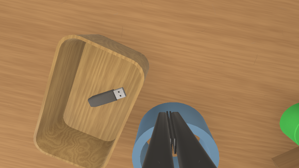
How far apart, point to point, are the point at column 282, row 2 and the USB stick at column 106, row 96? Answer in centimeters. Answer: 21.8 cm
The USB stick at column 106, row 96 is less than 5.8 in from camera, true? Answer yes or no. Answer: no
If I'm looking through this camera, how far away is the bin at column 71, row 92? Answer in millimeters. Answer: 211 mm
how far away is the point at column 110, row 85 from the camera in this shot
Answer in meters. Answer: 0.204 m
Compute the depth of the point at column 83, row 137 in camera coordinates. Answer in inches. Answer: 8.7 in
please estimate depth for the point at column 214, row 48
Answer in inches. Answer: 7.2 in
